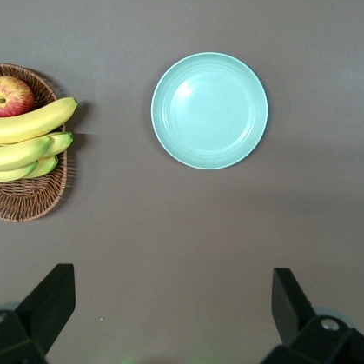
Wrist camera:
The real width of the mint-green plate at (210, 110) is roughly 0.20 m.
The camera sees the mint-green plate at (210, 110) at a depth of 0.59 m.
